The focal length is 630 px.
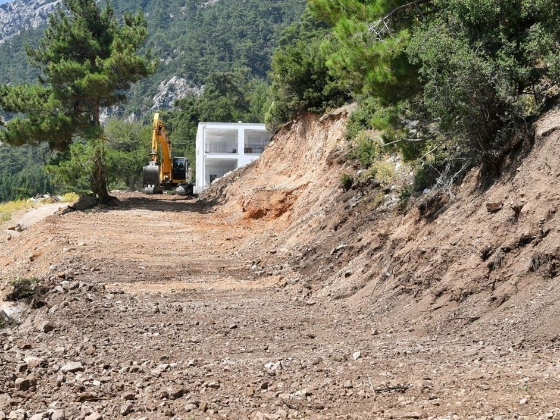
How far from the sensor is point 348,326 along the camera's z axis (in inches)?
304

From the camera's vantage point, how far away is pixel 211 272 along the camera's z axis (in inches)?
501

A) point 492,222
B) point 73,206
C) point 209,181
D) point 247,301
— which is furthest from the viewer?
point 209,181

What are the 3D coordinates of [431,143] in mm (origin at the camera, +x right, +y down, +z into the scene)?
(2699, -1196, 11135)

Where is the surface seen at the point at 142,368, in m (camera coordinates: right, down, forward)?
(-1.29, 1.49, 6.01)

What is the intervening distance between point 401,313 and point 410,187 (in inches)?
157

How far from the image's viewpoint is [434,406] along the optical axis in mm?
4391

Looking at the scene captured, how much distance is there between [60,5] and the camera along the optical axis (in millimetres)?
28547

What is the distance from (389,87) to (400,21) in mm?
1793

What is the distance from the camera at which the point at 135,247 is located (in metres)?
15.1

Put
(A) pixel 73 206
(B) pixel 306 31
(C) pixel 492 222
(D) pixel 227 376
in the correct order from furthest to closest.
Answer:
(B) pixel 306 31, (A) pixel 73 206, (C) pixel 492 222, (D) pixel 227 376

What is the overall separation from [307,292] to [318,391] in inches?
210

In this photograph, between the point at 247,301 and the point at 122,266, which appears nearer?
the point at 247,301

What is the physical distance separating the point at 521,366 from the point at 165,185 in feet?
102

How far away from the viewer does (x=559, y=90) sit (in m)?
9.19

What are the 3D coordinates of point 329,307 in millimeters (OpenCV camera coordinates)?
(728, 1411, 9148)

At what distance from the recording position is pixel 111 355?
6593 millimetres

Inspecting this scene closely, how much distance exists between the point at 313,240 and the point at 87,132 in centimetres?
1411

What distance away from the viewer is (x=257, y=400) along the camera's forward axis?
4.90 m

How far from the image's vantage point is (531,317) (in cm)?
591

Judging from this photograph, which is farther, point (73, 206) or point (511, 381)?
point (73, 206)

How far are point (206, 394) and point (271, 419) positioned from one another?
94cm
